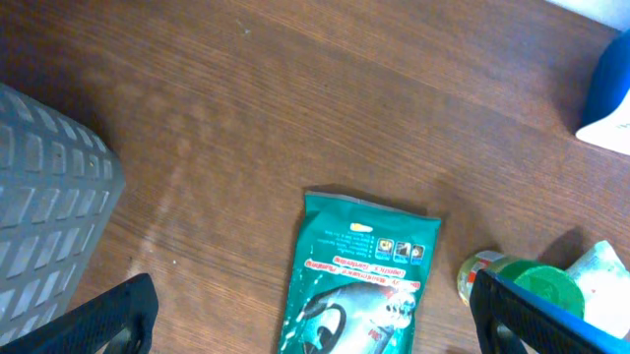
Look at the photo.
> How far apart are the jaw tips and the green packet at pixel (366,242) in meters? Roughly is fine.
About 0.22 meters
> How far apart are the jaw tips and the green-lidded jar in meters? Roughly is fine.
About 0.24 meters
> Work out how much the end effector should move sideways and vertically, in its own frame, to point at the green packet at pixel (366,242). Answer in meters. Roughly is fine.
0.05 meters to the right, then 0.12 meters down
